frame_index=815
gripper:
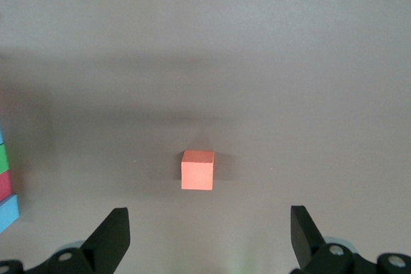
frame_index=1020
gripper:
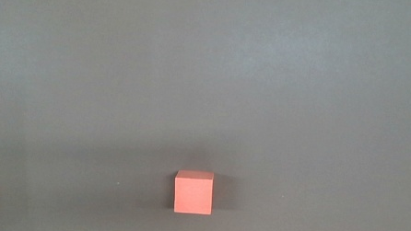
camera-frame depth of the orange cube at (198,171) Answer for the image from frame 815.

approx. 21.3in

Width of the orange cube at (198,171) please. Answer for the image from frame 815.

approx. 2.5in

